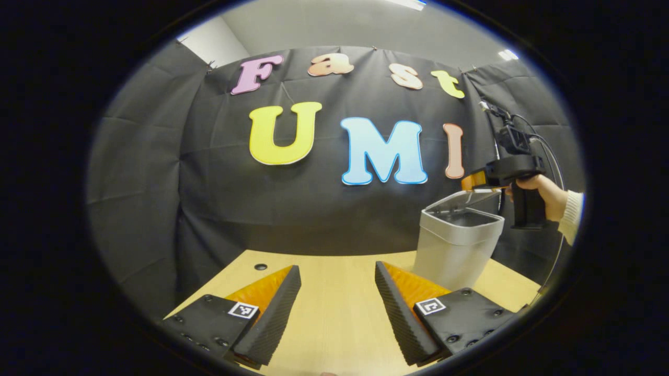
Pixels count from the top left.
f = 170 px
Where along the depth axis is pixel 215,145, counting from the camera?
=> Its depth is about 658 millimetres.
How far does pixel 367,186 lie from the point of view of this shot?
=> Roughly 697 millimetres from the viewpoint.
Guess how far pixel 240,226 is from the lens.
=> Somewhere near 707 millimetres.
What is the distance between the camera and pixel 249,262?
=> Estimated at 637 millimetres.
